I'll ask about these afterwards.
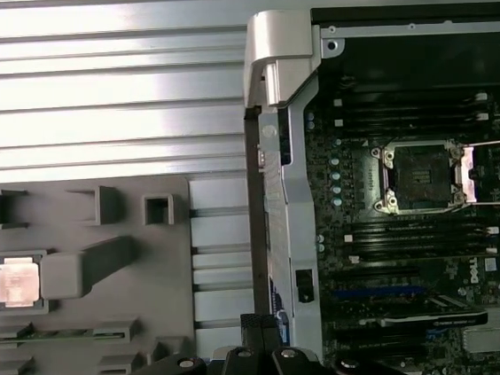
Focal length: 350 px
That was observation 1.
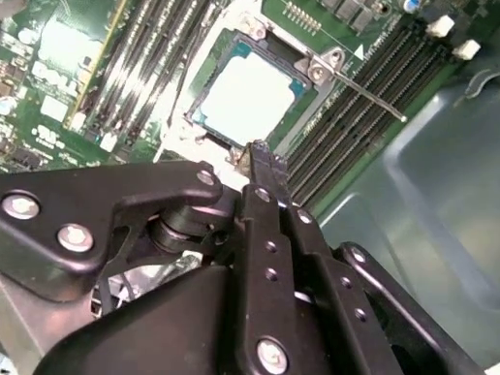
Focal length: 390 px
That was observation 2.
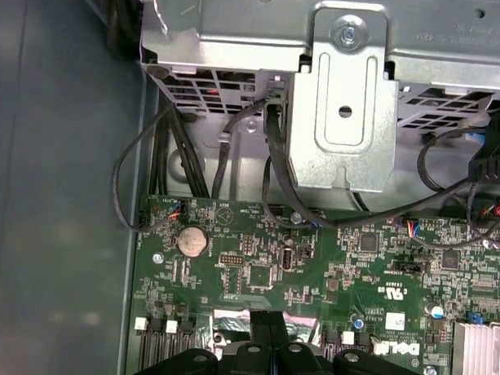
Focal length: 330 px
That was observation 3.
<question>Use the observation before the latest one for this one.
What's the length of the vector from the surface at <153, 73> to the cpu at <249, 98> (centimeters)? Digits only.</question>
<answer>5.6</answer>
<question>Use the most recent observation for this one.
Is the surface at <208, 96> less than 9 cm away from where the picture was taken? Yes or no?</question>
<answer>No.</answer>
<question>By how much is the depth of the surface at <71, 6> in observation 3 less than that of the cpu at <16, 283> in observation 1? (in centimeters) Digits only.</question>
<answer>21.2</answer>
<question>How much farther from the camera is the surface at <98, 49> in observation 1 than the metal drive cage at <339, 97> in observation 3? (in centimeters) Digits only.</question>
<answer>23.0</answer>
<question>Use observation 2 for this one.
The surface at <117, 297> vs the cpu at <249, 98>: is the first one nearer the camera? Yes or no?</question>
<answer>No.</answer>
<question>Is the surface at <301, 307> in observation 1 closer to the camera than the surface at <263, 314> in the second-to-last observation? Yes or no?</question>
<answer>No.</answer>
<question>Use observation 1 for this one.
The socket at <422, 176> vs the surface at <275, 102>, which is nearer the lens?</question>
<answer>surface at <275, 102></answer>
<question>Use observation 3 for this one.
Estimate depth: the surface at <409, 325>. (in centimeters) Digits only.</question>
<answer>22.3</answer>
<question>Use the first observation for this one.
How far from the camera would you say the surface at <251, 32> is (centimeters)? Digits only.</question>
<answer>22.4</answer>
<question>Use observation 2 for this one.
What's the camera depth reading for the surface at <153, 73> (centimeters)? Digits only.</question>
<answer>21.5</answer>
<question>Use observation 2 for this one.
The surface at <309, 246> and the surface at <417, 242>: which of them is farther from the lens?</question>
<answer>surface at <417, 242></answer>
